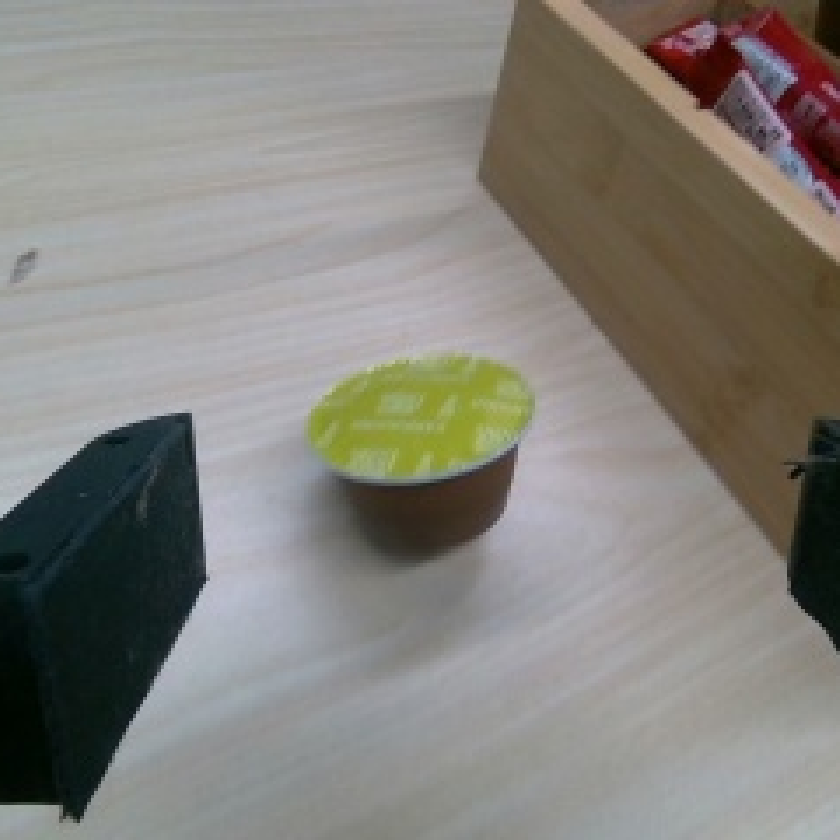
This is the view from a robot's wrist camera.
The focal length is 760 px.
To fit around the pale green foil lid located at 421,418, the fingers should spread 5.2 cm.
Between the pale green foil lid located at 421,418 and the box located at 768,327, the distance is 9.1 cm.
